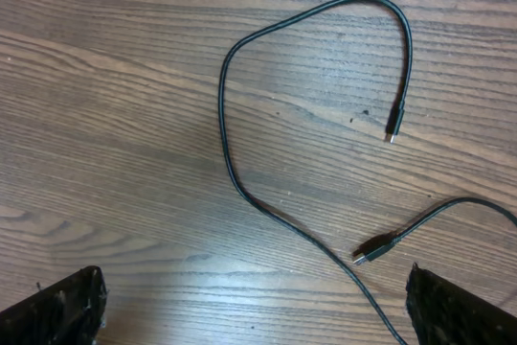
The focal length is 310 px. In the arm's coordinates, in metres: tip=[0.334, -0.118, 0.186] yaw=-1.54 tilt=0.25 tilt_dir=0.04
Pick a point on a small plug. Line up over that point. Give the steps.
Small plug: pixel (376, 247)
Where the gripper would land: (259, 167)
Offset right in the picture ~ 0.113 m
Offset up in the picture ~ -0.076 m
Picture right, in the arm's axes = (cos(yaw), sin(yaw)) = (cos(-1.54), sin(-1.54)) = (0.031, -1.000)
Picture up, in the arm's axes = (-sin(yaw), cos(yaw)) = (1.000, 0.031)
Move = offset right * picture right + offset up * picture up = 0.113 * (0.031, -1.000) + (-0.076) * (1.000, 0.031) = (-0.072, -0.115) m
New position = tip + move = (0.334, -0.118) + (-0.072, -0.115) = (0.262, -0.233) m
Length of the move = sqrt((-0.072)**2 + (-0.115)**2) = 0.136 m
Lined up to begin with (within 0.02 m)? 0.136 >= 0.02, so no
